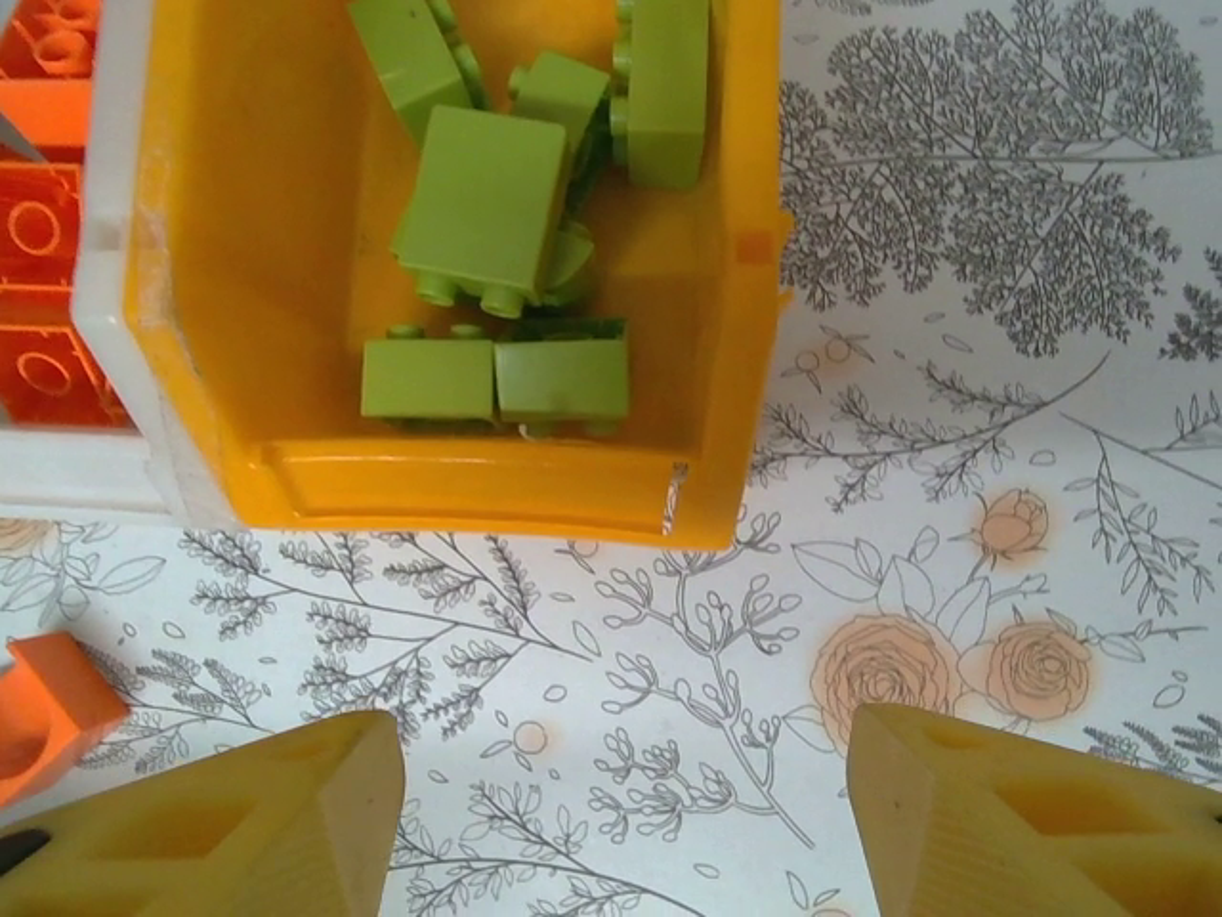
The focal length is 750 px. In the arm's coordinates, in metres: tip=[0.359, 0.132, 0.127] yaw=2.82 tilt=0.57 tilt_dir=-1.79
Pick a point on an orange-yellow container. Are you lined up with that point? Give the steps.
Orange-yellow container: pixel (478, 488)
Where the gripper would land: (648, 640)
Gap right in the picture ≈ -0.036 m
Gap up in the picture ≈ 0.039 m
Picture right, in the arm's axes = (cos(yaw), sin(yaw)) = (cos(2.82), sin(2.82)) = (-0.949, 0.316)
Picture up, in the arm's axes = (-sin(yaw), cos(yaw)) = (-0.316, -0.949)
Move = gap right · picture right + gap up · picture up = -0.036 · (-0.949, 0.316) + 0.039 · (-0.316, -0.949) = (0.022, -0.048) m
New position = tip + move = (0.359, 0.132) + (0.022, -0.048) = (0.381, 0.084) m
Distance to move = √(0.022² + (-0.048)²) = 0.053 m
Lined up (within 0.02 m)? 0.053 ≥ 0.02, so no
